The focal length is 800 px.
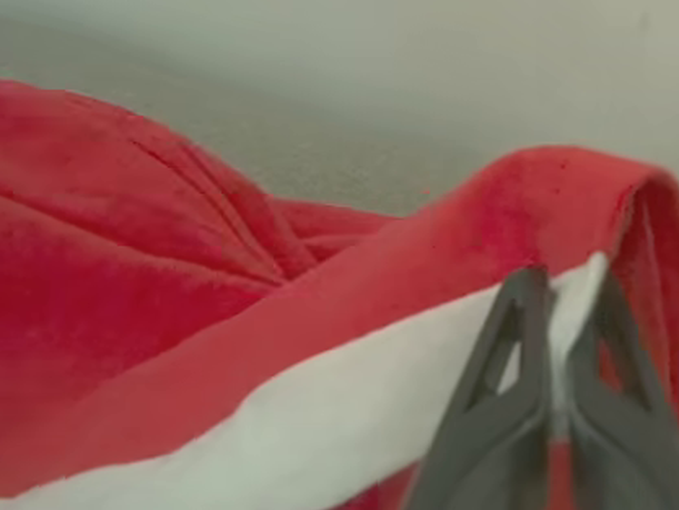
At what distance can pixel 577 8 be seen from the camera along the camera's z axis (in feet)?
1.204

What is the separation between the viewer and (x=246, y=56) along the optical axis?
1.717 feet

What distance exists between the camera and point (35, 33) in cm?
61.9

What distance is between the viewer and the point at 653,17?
344mm

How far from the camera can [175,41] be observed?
1.813ft
